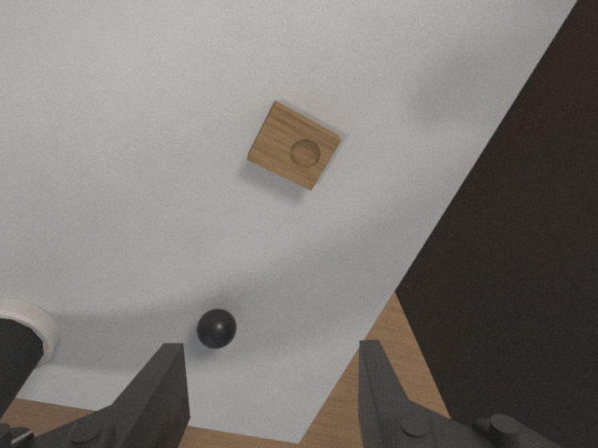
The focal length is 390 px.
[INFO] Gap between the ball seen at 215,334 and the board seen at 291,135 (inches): 7
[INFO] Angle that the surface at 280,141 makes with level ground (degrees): 0
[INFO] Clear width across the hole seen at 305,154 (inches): 1
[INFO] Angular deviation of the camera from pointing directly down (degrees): 29
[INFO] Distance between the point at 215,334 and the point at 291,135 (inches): 9
